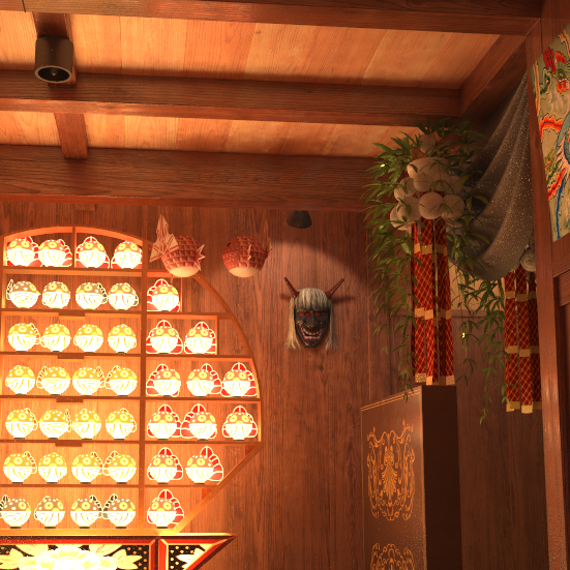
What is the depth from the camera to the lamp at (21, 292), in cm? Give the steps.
Edges: (6, 294), (40, 294)
Physical size across the view ≈ 17.0 cm
Apparent size = 40 - 6 = 34 px
Focal length ≈ 910 px
Depth = focal length · physical size / apparent size = 910 · 17.0 / 34 = 455.0 cm
